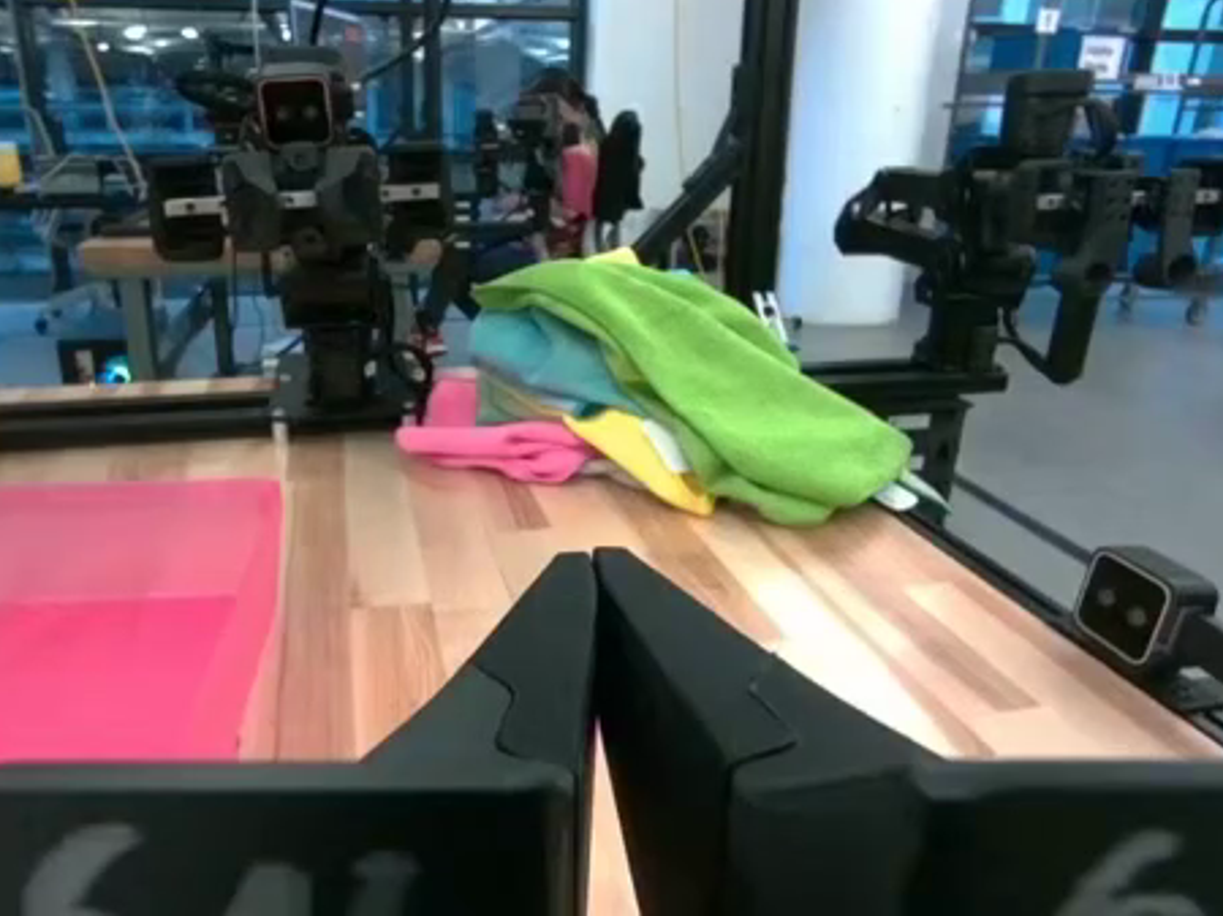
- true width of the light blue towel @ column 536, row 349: 0.057 meters.
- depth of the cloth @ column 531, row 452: 0.650 meters.
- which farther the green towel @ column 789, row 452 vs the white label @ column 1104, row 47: The white label.
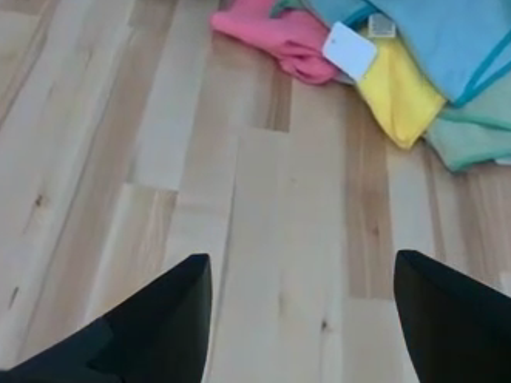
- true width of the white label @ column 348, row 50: 0.033 meters.
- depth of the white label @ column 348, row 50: 0.465 meters.
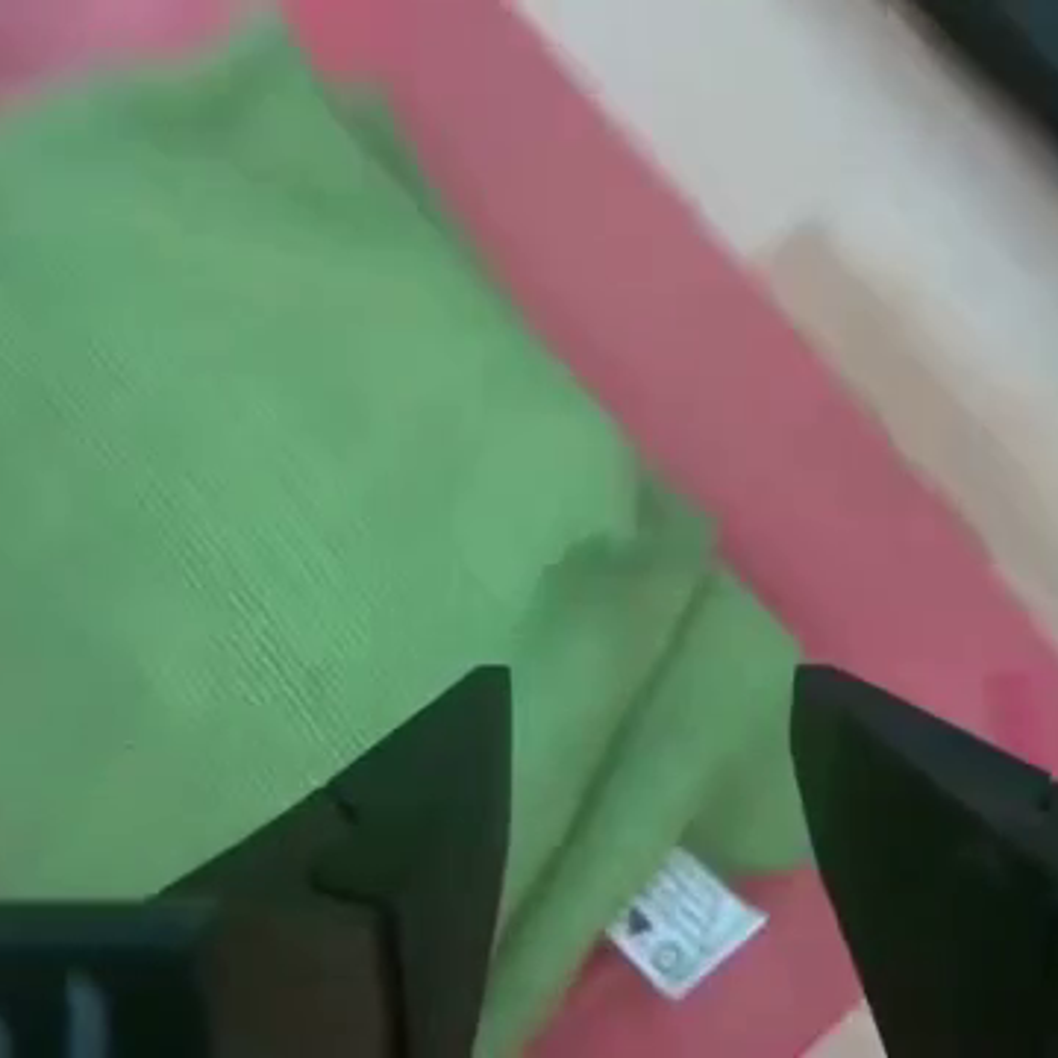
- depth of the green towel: 0.188 meters.
